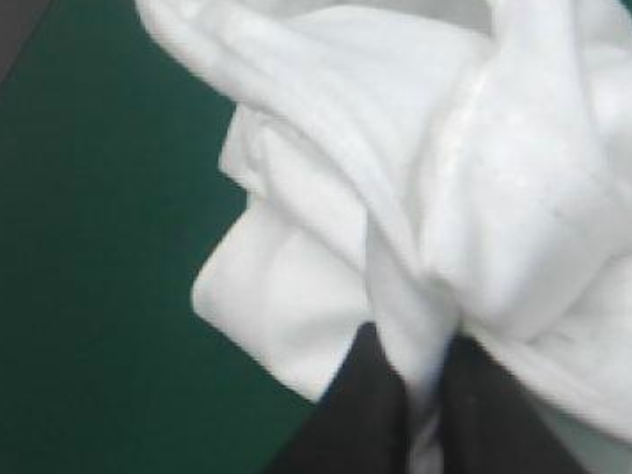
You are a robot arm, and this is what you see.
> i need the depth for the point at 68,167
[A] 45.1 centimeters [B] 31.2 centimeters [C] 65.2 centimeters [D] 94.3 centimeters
C
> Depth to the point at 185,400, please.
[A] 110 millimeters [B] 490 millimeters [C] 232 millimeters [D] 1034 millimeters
B
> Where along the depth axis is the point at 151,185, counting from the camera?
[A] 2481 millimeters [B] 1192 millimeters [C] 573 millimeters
C
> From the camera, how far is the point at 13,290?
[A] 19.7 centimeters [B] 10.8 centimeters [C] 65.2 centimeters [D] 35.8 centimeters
C
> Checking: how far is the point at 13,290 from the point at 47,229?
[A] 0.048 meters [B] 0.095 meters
A
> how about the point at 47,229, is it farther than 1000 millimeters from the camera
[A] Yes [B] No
B
